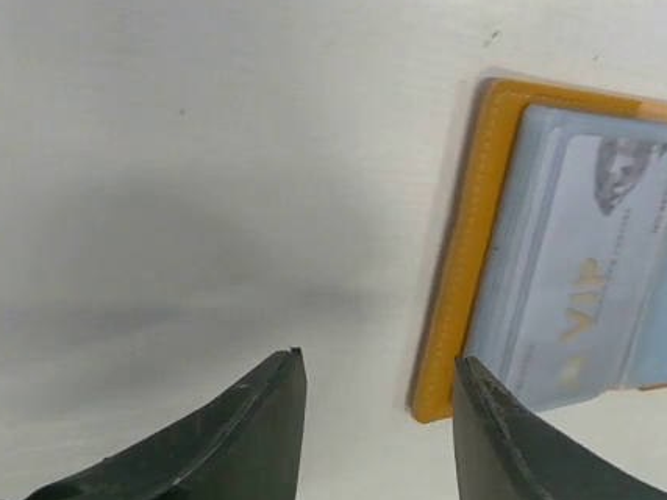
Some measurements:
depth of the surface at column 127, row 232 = 0.15 metres
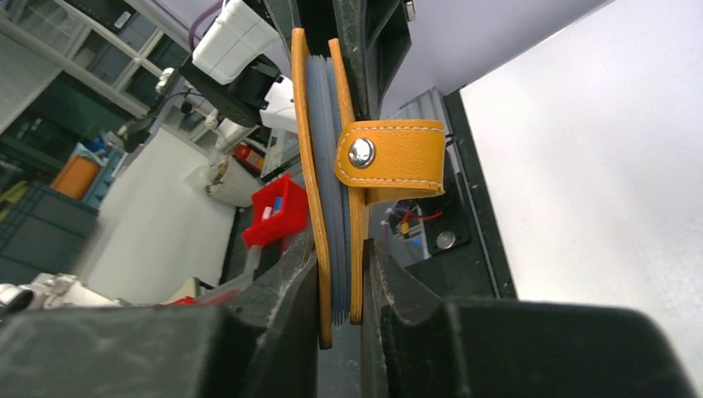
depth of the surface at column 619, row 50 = 0.52 metres
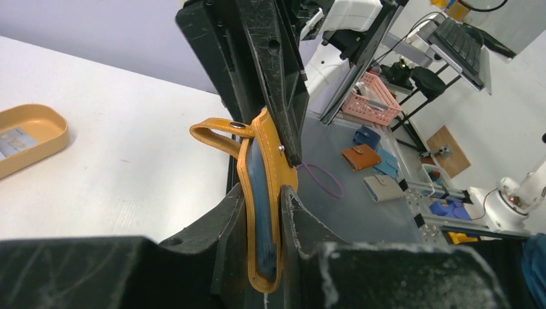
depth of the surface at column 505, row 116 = 2.15 metres
